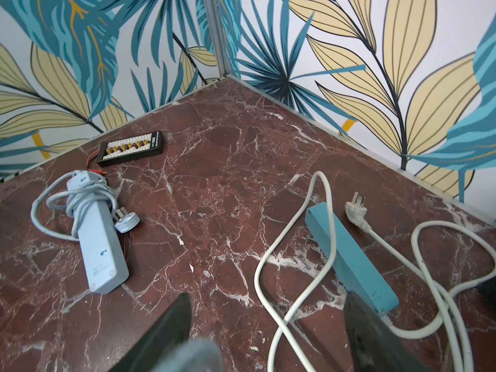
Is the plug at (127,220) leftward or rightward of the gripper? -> left
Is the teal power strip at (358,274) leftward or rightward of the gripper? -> right
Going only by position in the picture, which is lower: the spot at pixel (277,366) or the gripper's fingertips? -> the spot at pixel (277,366)
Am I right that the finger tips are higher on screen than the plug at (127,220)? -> no
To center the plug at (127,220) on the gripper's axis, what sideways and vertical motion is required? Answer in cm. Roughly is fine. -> left 25, down 13
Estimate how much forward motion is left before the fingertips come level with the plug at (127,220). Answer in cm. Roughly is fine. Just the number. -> 24
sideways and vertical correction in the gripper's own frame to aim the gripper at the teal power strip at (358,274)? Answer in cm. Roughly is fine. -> right 12, down 13
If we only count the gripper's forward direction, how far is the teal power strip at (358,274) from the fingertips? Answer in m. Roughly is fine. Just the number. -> 0.13
